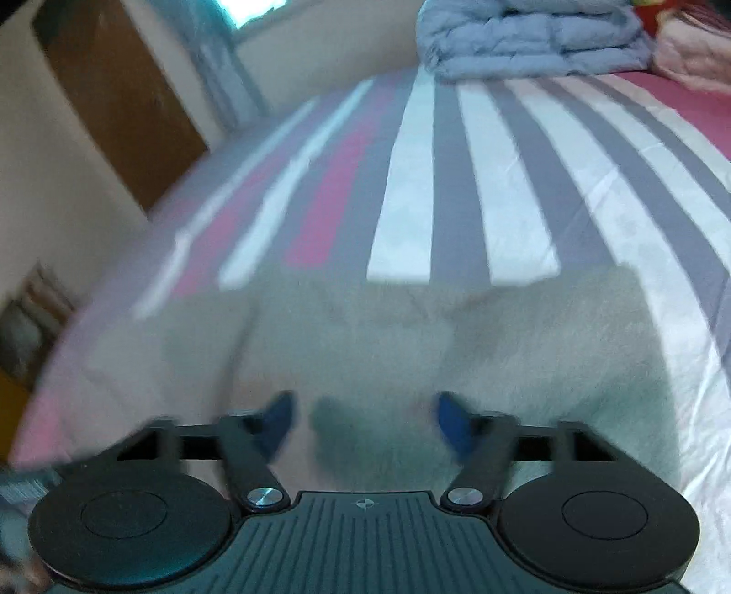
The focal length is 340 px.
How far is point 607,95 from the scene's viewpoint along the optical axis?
35.8 centimetres

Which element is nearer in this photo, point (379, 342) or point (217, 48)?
point (379, 342)

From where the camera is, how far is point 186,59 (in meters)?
1.21

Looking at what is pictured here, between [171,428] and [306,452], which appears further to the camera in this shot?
[306,452]

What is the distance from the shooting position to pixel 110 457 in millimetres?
60

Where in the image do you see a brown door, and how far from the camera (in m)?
(114, 101), 1.342 m

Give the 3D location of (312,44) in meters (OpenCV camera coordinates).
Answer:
(-0.241, -1.245, 1.172)

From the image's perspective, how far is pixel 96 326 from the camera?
49.8 centimetres

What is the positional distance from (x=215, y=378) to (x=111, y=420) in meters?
0.17

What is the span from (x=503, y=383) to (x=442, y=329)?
0.05 meters

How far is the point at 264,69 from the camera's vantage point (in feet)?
4.21

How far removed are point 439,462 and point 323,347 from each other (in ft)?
0.37

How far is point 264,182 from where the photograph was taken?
55.3cm

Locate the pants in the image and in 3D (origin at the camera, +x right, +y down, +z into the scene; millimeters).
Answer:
(411, 338), at (29, 12, 214)

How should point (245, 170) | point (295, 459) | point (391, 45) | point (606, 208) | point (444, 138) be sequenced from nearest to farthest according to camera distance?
point (295, 459), point (606, 208), point (444, 138), point (245, 170), point (391, 45)

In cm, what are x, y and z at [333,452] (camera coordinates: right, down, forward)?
(-1.8, 7.6, 18.4)

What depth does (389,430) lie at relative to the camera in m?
0.18

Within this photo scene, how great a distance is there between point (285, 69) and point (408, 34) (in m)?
0.60

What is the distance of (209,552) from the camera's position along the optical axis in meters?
0.04
